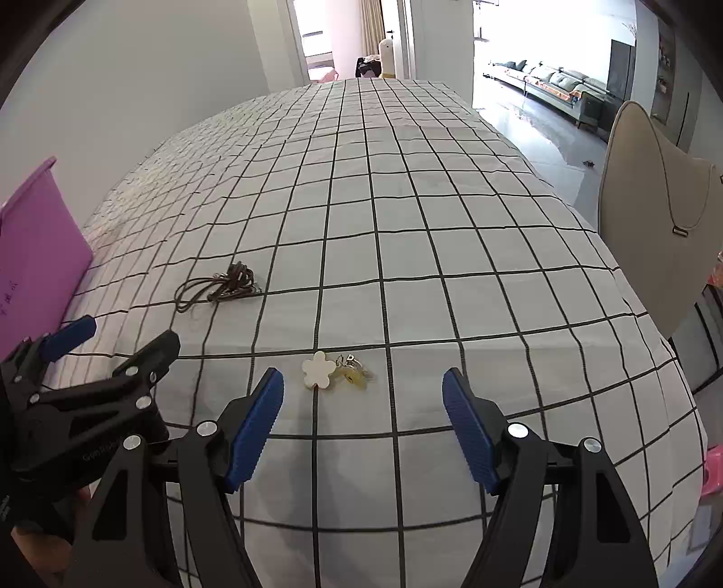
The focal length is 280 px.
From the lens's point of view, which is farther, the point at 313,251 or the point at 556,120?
the point at 556,120

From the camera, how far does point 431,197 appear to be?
223 millimetres

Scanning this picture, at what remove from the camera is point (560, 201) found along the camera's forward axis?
21.3cm

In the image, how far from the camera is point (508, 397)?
12.4 cm

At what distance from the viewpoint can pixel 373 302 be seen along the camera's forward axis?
0.544 ft

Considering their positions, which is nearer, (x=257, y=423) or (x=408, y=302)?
(x=257, y=423)

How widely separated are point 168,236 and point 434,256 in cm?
27.5

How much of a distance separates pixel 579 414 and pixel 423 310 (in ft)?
0.37

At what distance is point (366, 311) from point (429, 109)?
43.7cm

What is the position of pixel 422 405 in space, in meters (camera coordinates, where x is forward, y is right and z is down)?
(0.128, 0.029, 0.047)

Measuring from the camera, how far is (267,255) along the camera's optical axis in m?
0.20

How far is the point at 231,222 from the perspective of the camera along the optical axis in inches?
9.37

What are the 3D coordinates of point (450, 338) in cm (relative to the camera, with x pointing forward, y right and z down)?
(14.7, 4.8, 1.6)

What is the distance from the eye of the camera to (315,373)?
14.1 centimetres

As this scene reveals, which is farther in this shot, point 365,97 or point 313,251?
point 365,97

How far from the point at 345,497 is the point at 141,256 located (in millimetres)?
312

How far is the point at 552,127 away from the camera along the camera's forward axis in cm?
241.5
